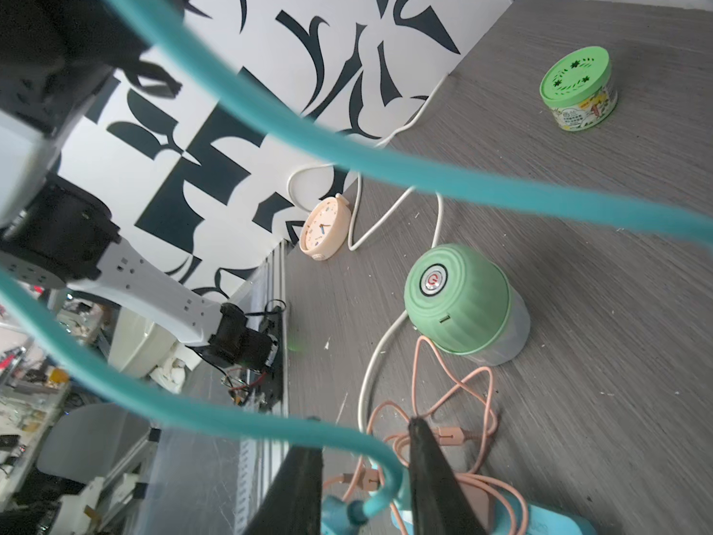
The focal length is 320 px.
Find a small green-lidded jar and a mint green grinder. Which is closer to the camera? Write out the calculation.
Small green-lidded jar: at (578, 91), depth: about 34.2 cm
Mint green grinder: at (466, 306), depth: about 25.6 cm
Depths: 25.6 < 34.2
Closer: mint green grinder
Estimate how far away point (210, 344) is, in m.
0.515
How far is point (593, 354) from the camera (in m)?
0.272
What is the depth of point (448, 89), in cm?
63.0
